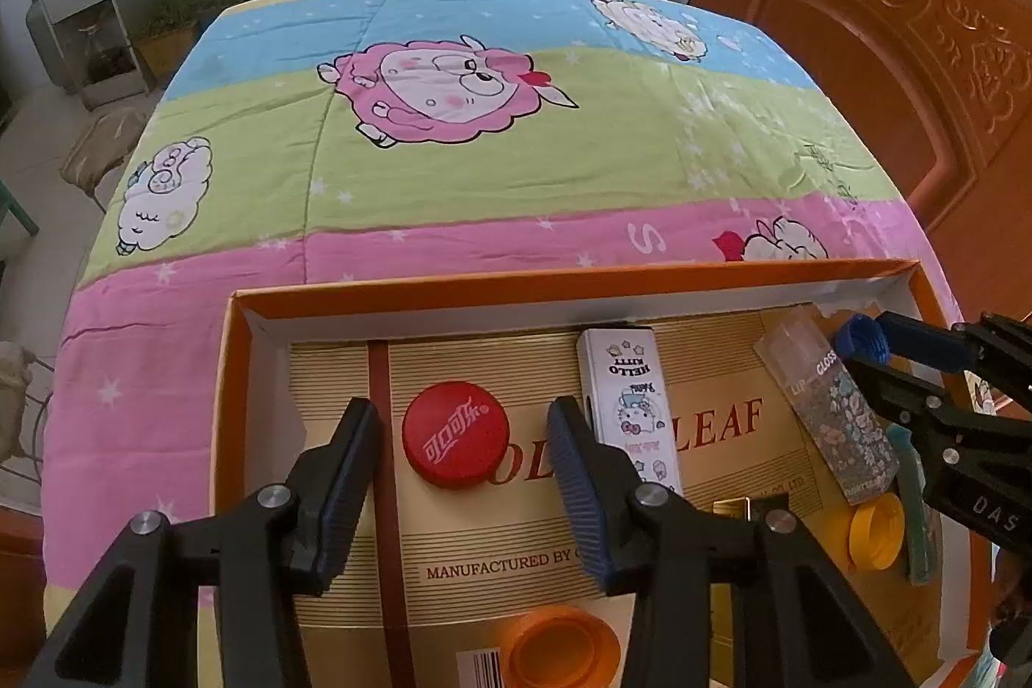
**Is the red cap at (456, 429) over 6 centimetres across?
(A) Yes
(B) No**
(B)

**Toward the orange cap at (562, 655): must the orange-rimmed box at (398, 642) shift left or right in the frame?
(A) left
(B) right**
(B)

**What should the robot do to move the red cap at (456, 429) to where the orange-rimmed box at (398, 642) is? Give the distances along the camera's left/right, up/down and forward/back.
(A) 1.5 centimetres left, 5.6 centimetres down and 2.4 centimetres back
(B) 1.5 centimetres left, 5.6 centimetres up and 2.4 centimetres back**
(A)

